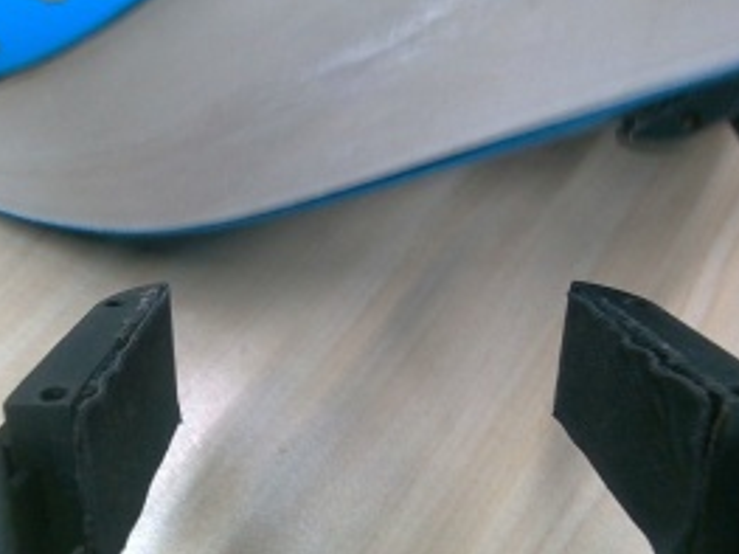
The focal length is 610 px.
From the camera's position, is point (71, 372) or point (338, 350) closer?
point (71, 372)

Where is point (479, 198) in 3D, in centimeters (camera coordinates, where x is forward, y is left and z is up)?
(16.6, -2.9, 2.1)

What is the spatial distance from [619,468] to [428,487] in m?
0.056

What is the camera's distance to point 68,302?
13.8 cm

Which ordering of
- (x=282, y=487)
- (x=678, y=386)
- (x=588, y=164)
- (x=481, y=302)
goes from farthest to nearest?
(x=588, y=164), (x=481, y=302), (x=282, y=487), (x=678, y=386)

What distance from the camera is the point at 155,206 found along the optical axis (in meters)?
0.151

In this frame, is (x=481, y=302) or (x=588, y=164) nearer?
(x=481, y=302)

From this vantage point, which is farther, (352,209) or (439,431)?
(352,209)

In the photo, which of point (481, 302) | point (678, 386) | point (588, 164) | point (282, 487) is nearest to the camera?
point (678, 386)

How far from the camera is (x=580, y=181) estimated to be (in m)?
0.173

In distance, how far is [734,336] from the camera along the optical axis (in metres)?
0.156

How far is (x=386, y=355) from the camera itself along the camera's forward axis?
0.467ft

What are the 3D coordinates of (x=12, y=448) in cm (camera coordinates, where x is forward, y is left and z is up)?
(6.2, 3.9, -1.9)

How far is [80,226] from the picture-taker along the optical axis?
14.6cm

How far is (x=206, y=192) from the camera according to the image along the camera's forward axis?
0.152 metres

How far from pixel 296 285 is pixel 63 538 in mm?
90

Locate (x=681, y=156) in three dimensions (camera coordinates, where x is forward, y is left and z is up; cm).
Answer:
(18.2, -8.8, 3.4)

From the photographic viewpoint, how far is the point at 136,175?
154 mm

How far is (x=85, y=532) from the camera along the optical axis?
0.206ft

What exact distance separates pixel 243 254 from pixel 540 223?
0.256 feet

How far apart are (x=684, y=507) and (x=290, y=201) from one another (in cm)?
10.8

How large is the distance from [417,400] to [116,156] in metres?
0.099

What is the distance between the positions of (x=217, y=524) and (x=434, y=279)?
75 mm
